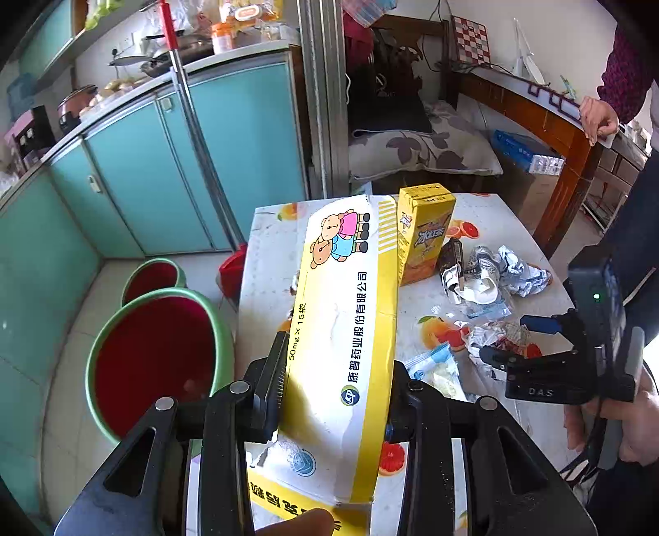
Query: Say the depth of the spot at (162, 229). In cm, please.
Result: Around 90.3 cm
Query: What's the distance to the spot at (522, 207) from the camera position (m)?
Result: Around 0.885 m
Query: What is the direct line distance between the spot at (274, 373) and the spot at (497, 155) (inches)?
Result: Around 52.9 in
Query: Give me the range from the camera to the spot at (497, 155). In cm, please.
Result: Around 92.4 cm
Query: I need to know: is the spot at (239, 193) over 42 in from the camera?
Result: No
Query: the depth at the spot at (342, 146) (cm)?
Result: Around 44.0 cm
